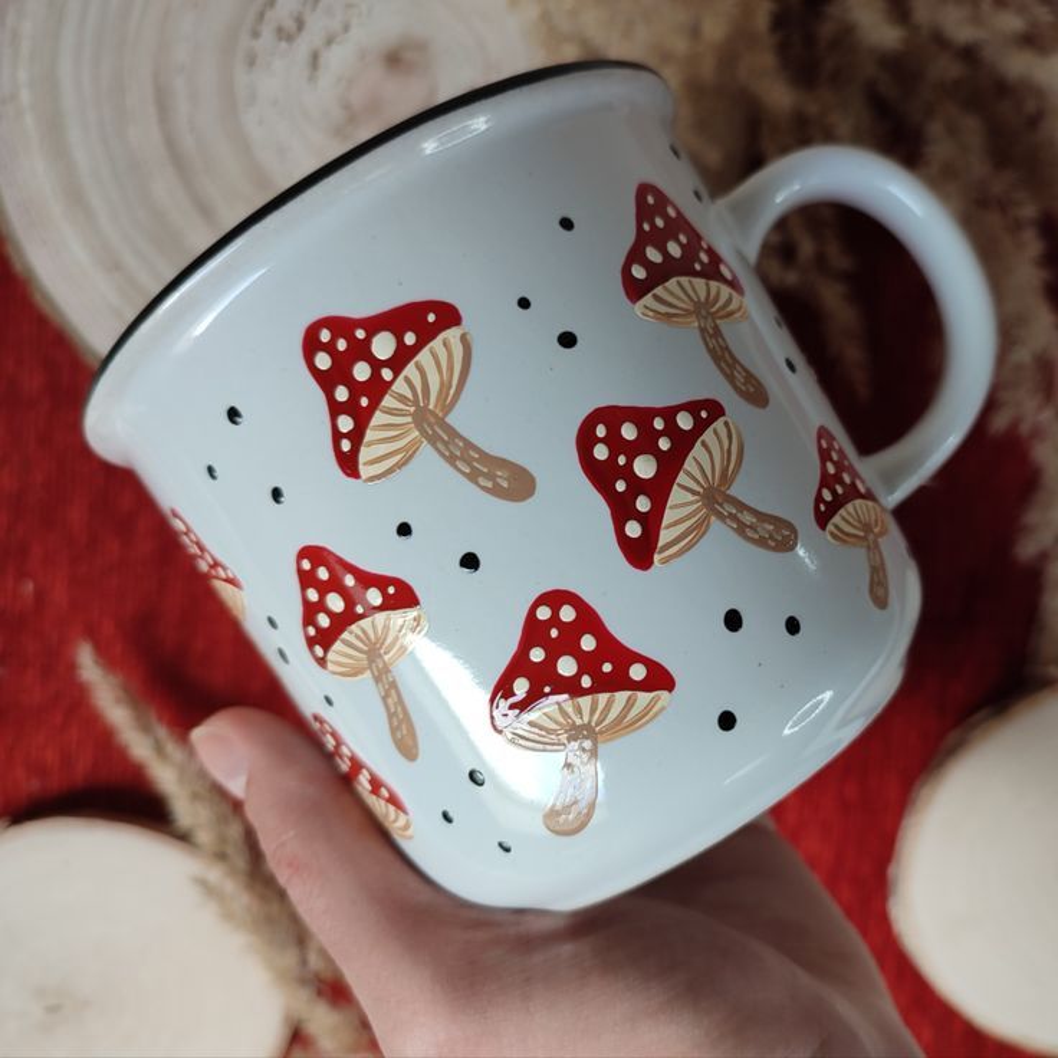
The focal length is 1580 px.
the mug handle near x=930, y=256 depth estimate: 0.231 m
more distant: the mug near x=546, y=479 or pixel x=871, y=258: pixel x=871, y=258
distance camera to the mug rim near x=337, y=167: 0.194 m
pixel x=1037, y=719 distance to camera: 0.320 m
pixel x=176, y=891 depth (from camera): 0.324 m
depth to pixel x=874, y=659: 0.210 m
